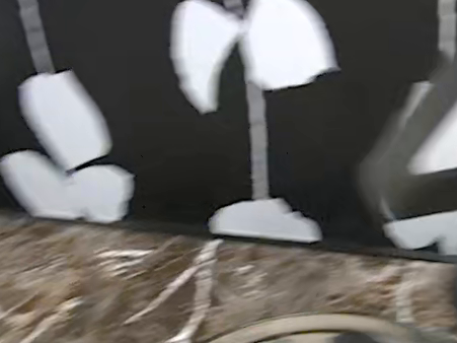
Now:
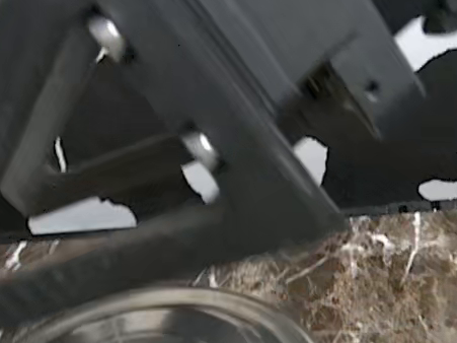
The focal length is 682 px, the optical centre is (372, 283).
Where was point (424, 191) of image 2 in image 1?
out of view
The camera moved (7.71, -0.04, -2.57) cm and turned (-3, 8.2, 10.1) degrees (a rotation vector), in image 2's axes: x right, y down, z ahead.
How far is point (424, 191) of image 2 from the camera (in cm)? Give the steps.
Same point in image 1: out of view, so can't triangulate
Depth ≈ 67.4 cm
